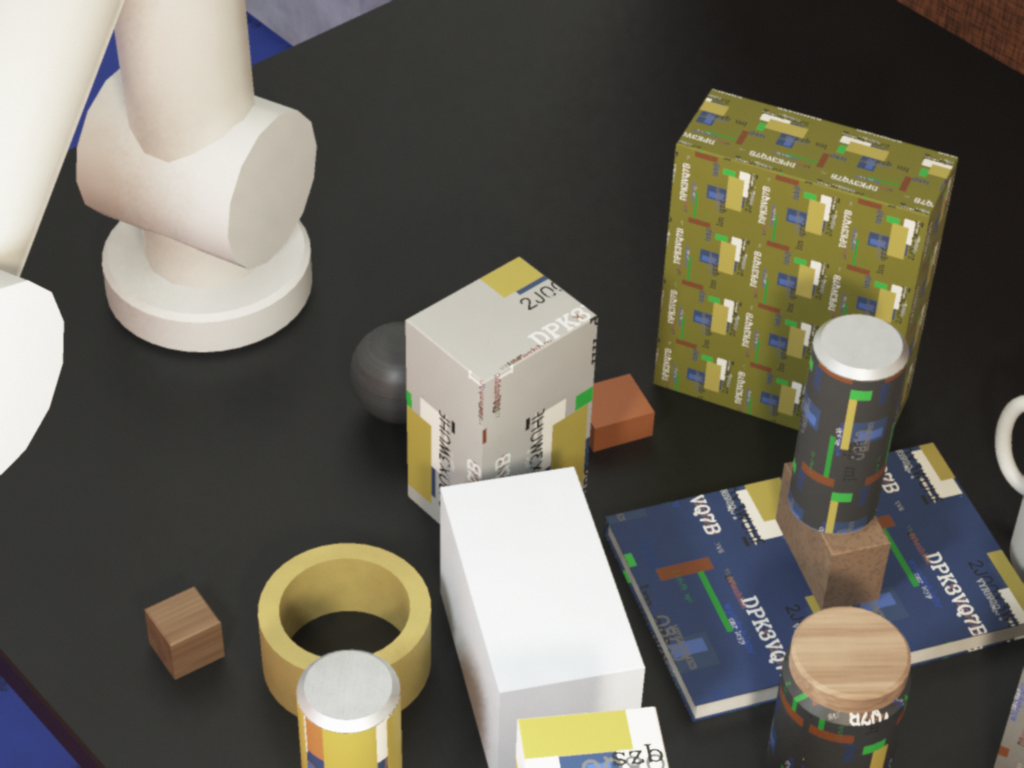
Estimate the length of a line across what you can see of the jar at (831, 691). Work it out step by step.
Actual size: about 6.7 cm
Opposite edges: (779, 682), (906, 704)
Apparent size = sqrt((906 - 779)^2 + (704 - 682)^2) = 129 px
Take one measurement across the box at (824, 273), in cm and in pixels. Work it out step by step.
Actual size: about 16.7 cm
Opposite edges: (667, 241), (928, 295)
Apparent size = sqrt((928 - 667)^2 + (295 - 241)^2) = 267 px
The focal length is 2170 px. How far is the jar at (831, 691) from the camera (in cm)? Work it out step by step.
Depth = focal length * actual size / apparent size = 2170 * 6.7 / 129 = 112.7 cm
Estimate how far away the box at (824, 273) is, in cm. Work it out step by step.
Depth = focal length * actual size / apparent size = 2170 * 16.7 / 267 = 135.7 cm
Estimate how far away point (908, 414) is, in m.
1.451
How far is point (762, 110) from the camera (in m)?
1.349
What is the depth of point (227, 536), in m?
1.359
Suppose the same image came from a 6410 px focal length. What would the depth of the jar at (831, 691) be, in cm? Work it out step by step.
Depth = focal length * actual size / apparent size = 6410 * 6.7 / 129 = 332.9 cm
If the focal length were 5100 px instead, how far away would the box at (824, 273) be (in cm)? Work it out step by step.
Depth = focal length * actual size / apparent size = 5100 * 16.7 / 267 = 319.0 cm
